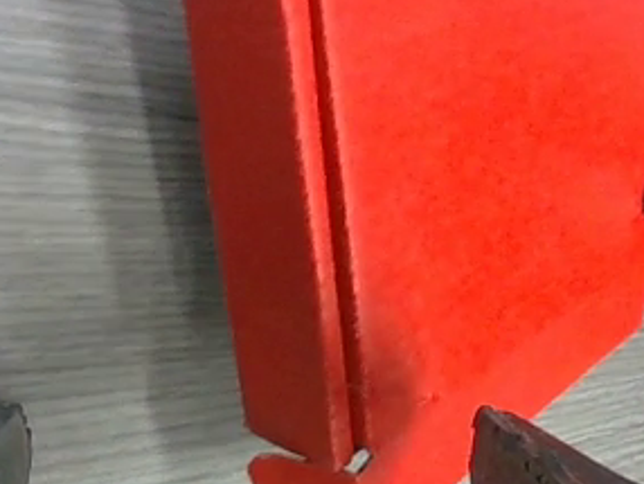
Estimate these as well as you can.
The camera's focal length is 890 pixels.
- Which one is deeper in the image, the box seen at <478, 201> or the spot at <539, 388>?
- The spot at <539, 388>.
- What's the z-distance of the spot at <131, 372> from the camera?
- 163 millimetres.
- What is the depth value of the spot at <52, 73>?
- 147 millimetres.
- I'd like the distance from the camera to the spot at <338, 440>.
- 148 millimetres.
